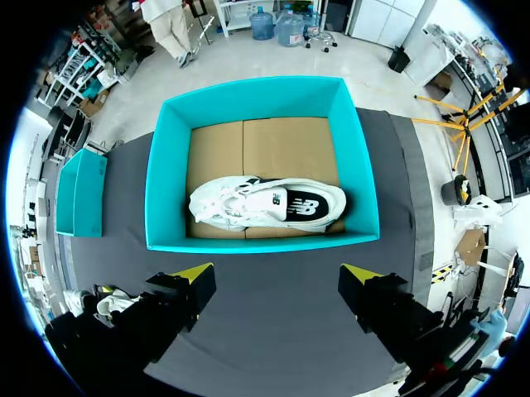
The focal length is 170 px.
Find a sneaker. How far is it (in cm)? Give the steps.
Position in the image: (228, 203)
Edges: (267, 180), (267, 226)
Apparent size = 226 - 180 = 46 px
True size ≈ 7.2 cm
Distance from the camera = focal length × true size / apparent size = 170 × 7.2 / 46 = 26.6 cm
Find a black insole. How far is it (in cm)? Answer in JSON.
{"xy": [306, 206], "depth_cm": 31.3}
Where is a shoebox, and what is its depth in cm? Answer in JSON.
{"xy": [269, 111], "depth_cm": 35.9}
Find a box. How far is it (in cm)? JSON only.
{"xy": [317, 97], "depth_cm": 31.0}
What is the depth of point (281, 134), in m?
0.382
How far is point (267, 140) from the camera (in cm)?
38.1
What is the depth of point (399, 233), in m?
0.352
